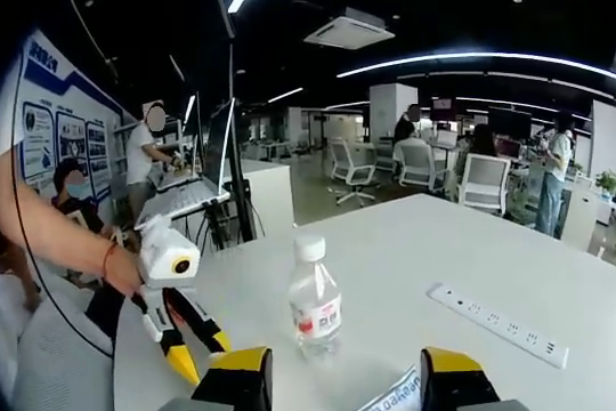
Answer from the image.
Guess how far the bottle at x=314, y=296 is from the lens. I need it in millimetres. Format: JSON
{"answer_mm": 245}
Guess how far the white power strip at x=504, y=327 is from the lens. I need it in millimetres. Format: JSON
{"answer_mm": 322}
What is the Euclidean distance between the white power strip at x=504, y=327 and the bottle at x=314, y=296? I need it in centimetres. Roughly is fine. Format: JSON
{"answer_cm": 33}
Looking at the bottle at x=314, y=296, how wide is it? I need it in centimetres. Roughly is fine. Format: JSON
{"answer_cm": 6}
